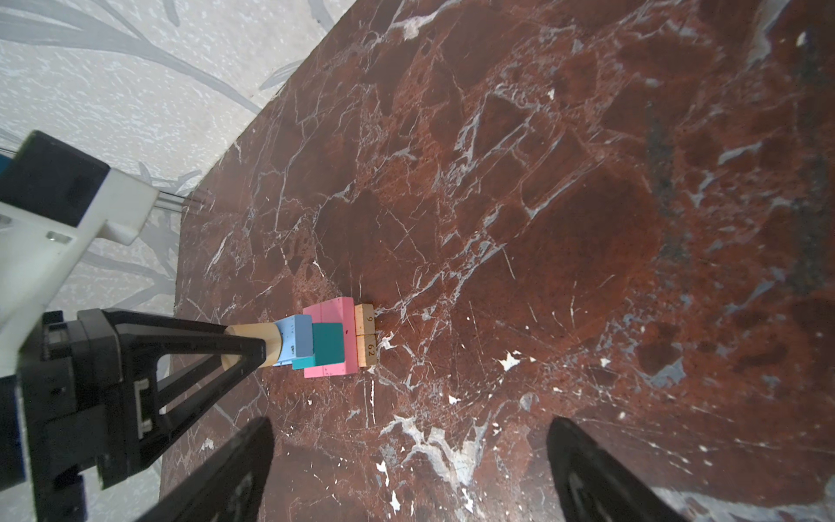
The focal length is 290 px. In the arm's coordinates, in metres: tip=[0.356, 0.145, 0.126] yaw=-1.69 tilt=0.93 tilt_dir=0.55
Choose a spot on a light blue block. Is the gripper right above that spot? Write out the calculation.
Light blue block: pixel (297, 325)
Spot straight below the gripper: (523, 381)
Offset right in the picture: about -0.132 m
Offset up in the picture: about 0.035 m
Picture right, in the arm's axes = (cos(yaw), sin(yaw)) = (cos(-1.69), sin(-1.69)) = (-0.119, -0.993)
Picture up, in the arm's axes = (-sin(yaw), cos(yaw)) = (0.993, -0.119)
Move = offset right * picture right + offset up * picture up = -0.132 * (-0.119, -0.993) + 0.035 * (0.993, -0.119) = (0.050, 0.127) m
Goal = tip + move = (0.356, 0.145) + (0.050, 0.127) = (0.406, 0.272) m
Distance to move = sqrt(0.050^2 + 0.127^2) = 0.136 m
Lined up (within 0.02 m)? 0.136 >= 0.02, so no
